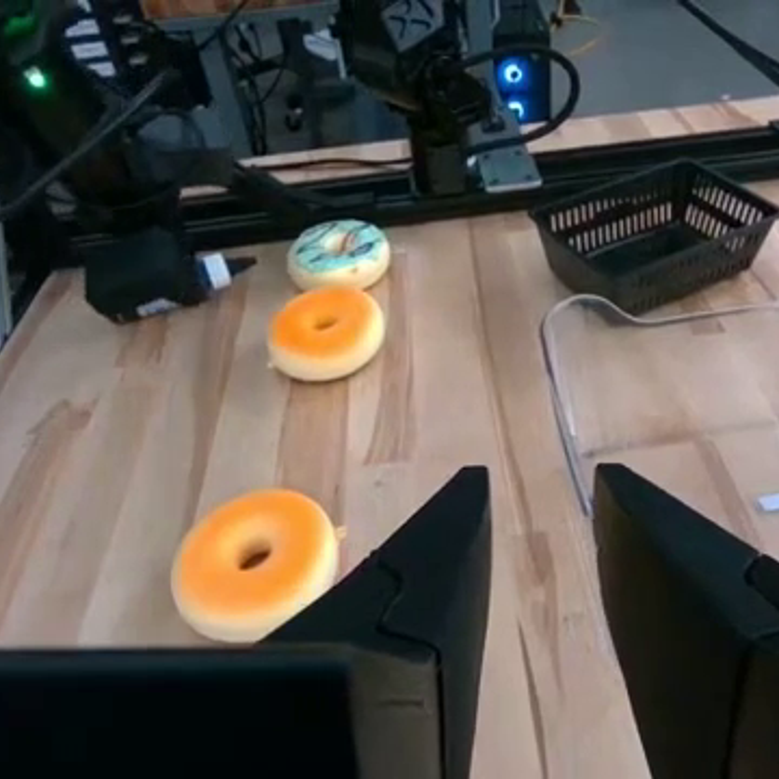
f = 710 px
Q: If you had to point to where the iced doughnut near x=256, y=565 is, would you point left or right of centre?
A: left
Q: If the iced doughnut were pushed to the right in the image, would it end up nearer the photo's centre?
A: yes
